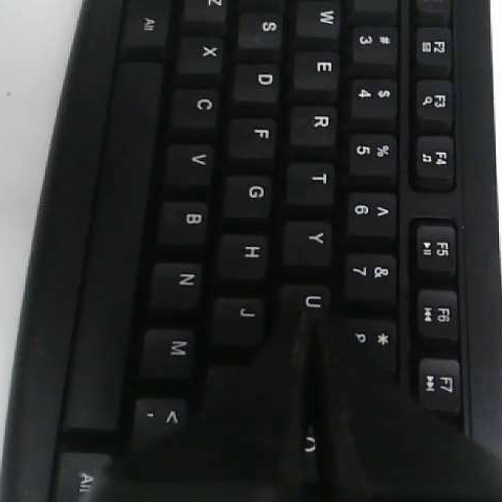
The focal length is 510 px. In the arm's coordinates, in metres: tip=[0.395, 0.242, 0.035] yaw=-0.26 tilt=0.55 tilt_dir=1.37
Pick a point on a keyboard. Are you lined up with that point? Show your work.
Keyboard: at (263, 159)
Spot straight below the gripper: (312, 368)
Offset right in the picture ≈ -0.017 m
Offset up in the picture ≈ 0.063 m
Picture right, in the arm's axes = (cos(yaw), sin(yaw)) = (cos(-0.26), sin(-0.26)) = (0.966, -0.257)
Picture up, in the arm's axes = (-sin(yaw), cos(yaw)) = (0.257, 0.966)
Move = offset right × picture right + offset up × picture up = -0.017 × (0.966, -0.257) + 0.063 × (0.257, 0.966) = (0.000, 0.065) m
Target = tip + move = (0.395, 0.242) + (0.000, 0.065) = (0.395, 0.307) m
Distance to move = √(0.000² + 0.065²) = 0.065 m
Lined up (within 0.02 m)? 0.065 ≥ 0.02, so no
